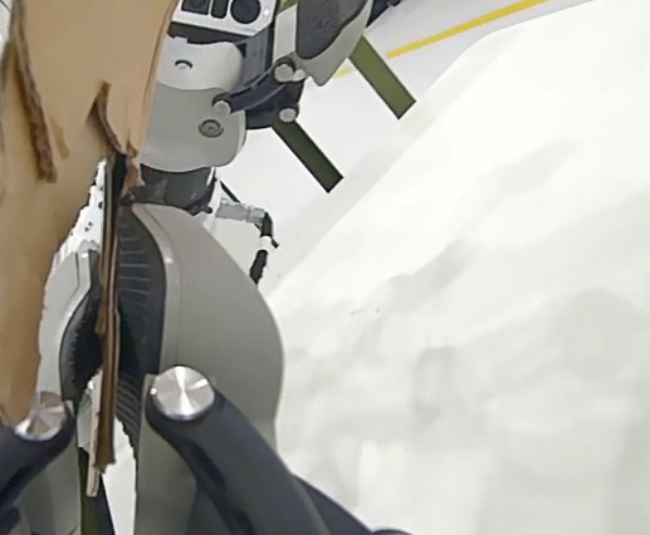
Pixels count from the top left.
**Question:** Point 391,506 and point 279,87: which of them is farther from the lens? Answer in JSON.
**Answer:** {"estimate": "point 391,506"}

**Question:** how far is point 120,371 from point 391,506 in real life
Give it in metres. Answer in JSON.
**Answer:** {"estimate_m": 0.241}

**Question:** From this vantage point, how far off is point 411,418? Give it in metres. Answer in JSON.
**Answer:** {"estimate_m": 0.355}

